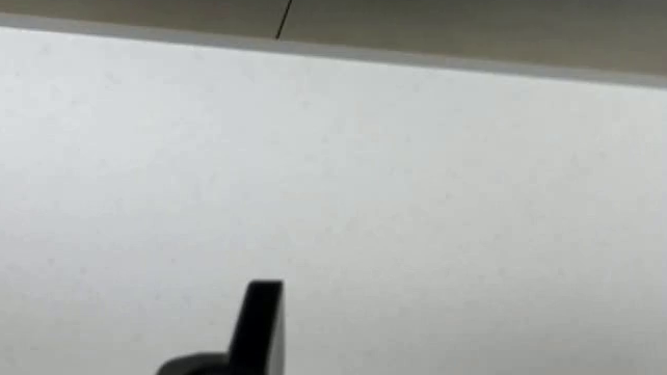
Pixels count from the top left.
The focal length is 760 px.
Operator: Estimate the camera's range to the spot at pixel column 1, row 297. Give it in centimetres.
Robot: 49.0 centimetres
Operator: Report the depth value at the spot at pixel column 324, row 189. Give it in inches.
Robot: 18.2 inches
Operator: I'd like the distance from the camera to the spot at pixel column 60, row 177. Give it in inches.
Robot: 18.1 inches
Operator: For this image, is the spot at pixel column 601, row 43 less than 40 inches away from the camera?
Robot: Yes
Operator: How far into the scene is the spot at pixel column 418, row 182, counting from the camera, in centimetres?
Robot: 45.9 centimetres
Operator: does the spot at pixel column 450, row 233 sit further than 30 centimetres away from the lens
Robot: Yes
